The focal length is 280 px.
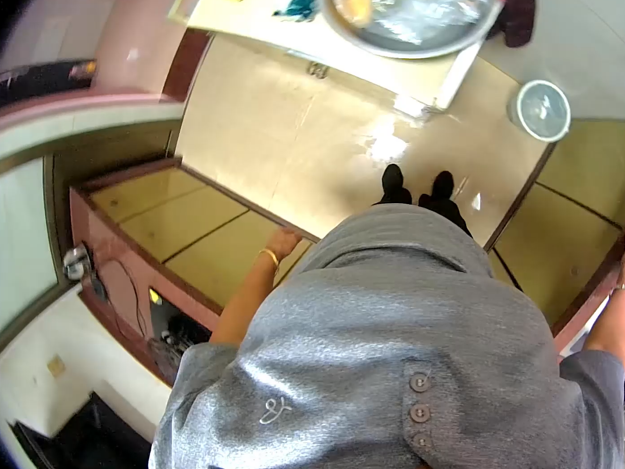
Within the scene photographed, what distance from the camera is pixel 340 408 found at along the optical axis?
13.4cm

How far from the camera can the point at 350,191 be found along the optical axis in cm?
131.6

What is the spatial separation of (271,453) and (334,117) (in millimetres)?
1290

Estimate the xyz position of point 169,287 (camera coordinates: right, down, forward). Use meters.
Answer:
(-0.454, 0.154, 0.767)

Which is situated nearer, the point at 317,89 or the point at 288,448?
the point at 288,448

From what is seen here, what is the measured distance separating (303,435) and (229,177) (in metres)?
1.573

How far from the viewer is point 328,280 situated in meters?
0.210

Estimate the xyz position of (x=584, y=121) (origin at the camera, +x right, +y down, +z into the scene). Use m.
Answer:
(1.015, -0.477, 0.605)

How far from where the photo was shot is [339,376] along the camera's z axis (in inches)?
6.05

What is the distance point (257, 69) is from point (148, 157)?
859mm

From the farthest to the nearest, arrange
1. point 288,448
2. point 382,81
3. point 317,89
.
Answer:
point 317,89 > point 382,81 > point 288,448

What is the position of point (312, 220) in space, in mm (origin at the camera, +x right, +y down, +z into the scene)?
(0, -71, 1442)

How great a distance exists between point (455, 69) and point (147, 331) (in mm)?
1286

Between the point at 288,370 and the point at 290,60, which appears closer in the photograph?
the point at 288,370

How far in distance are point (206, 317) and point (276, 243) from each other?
1.149ft

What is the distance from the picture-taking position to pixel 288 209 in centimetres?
147.3

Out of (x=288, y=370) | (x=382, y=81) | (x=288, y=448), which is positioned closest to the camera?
(x=288, y=448)

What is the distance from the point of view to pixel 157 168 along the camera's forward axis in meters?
1.483

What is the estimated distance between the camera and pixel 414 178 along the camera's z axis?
3.915 ft

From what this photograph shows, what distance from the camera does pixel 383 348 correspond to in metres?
0.161

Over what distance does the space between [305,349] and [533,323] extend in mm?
177

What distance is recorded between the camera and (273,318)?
0.656ft
